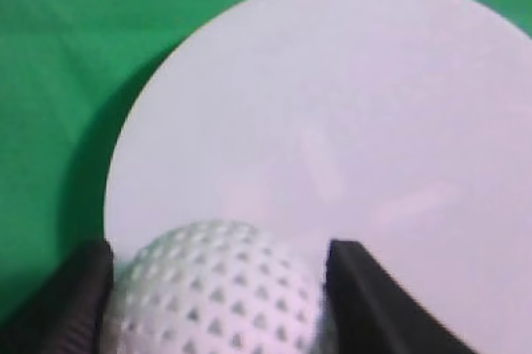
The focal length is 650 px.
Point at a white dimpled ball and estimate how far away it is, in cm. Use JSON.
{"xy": [218, 352], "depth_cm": 9.0}
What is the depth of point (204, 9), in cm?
16.9
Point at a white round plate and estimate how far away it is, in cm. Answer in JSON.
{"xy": [375, 109], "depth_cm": 15.6}
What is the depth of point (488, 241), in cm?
15.6
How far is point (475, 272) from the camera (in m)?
0.158
